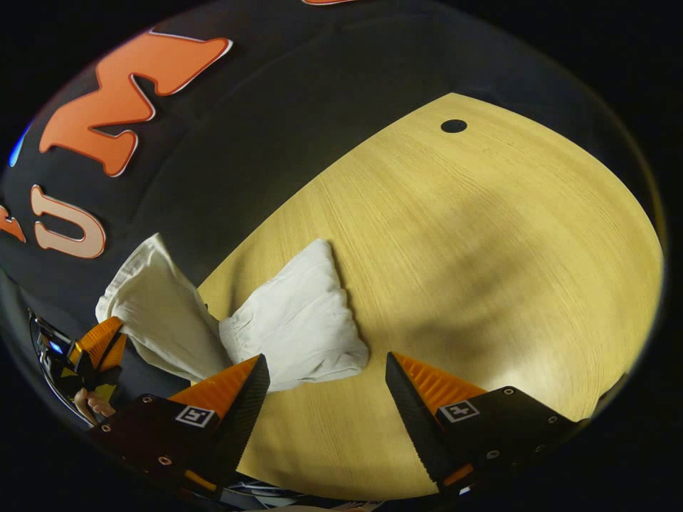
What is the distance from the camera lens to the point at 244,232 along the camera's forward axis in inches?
22.68

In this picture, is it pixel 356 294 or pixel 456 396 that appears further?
pixel 356 294

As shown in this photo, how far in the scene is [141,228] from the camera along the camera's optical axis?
15.11 inches

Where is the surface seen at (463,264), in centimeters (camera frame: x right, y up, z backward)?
(14.6, -1.0, -24.4)

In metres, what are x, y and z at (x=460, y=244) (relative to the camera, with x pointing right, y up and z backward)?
(0.148, 0.017, -0.256)

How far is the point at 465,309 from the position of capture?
0.722 ft

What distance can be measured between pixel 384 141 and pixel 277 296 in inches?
16.42

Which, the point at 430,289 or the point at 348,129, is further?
the point at 348,129

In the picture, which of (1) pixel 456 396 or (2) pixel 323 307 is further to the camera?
(2) pixel 323 307

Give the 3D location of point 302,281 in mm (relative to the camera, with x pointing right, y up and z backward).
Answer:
(-58, -43, -330)

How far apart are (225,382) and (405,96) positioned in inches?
23.70

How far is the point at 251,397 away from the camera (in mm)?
91

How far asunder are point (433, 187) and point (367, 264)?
169 millimetres

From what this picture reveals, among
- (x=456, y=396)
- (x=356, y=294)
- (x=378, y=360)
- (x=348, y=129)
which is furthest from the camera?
(x=348, y=129)

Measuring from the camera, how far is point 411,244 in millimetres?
300

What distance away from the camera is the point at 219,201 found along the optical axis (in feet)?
1.454

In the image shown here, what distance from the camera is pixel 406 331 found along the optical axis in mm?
251

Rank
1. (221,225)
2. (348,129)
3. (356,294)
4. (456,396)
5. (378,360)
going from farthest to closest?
(221,225), (348,129), (356,294), (378,360), (456,396)

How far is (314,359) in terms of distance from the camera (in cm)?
25.7

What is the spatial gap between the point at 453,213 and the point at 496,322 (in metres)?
0.167

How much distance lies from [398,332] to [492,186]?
256 millimetres

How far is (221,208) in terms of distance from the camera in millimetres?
464

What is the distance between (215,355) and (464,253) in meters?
0.459
